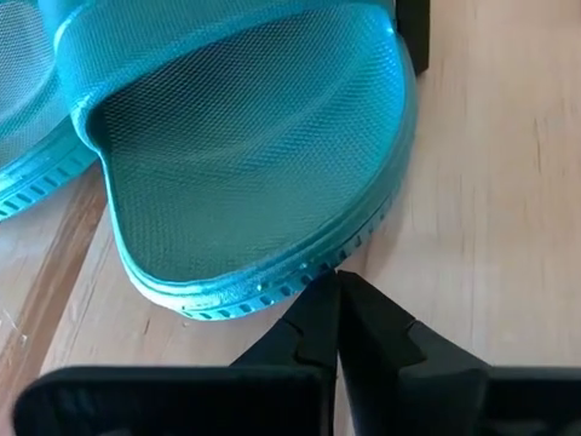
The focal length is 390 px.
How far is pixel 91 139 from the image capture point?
12.5 cm

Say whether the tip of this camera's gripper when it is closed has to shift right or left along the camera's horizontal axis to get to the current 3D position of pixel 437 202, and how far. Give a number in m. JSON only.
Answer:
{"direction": "right", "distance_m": 0.033}

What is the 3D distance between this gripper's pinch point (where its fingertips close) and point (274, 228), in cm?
2.6

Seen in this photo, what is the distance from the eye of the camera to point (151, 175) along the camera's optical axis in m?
0.13

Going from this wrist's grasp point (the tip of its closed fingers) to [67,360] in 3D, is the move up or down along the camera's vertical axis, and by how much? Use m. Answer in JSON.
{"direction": "down", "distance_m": 0.026}

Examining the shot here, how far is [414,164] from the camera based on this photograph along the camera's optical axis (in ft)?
0.44

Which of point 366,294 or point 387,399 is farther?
point 366,294

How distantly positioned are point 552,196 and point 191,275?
0.366 ft

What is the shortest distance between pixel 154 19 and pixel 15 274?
0.11 meters

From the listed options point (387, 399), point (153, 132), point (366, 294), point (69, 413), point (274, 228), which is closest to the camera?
point (69, 413)

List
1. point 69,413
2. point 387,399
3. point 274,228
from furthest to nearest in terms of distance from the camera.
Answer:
point 274,228 → point 387,399 → point 69,413

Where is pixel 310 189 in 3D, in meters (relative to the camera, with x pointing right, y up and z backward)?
(0.006, 0.008, -0.113)

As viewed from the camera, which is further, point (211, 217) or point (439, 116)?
point (439, 116)

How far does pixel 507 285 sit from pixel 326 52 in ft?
0.30

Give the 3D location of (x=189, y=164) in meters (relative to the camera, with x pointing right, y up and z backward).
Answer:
(-0.032, 0.017, -0.127)

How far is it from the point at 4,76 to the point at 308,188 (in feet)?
0.49

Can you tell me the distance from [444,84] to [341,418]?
120 mm

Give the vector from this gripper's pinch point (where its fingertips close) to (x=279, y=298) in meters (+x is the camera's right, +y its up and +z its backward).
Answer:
(-0.018, -0.001, 0.003)

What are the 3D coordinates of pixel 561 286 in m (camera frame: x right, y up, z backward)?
(0.077, -0.019, -0.107)

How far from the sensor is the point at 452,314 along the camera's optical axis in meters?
0.11

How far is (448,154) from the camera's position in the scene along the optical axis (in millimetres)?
132

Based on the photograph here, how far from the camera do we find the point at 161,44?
0.11 metres

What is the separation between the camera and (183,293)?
10.3 centimetres

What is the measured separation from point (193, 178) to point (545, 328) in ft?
0.36

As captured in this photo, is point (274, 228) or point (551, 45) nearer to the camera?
point (274, 228)

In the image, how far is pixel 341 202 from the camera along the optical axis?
0.352 ft

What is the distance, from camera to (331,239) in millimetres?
103
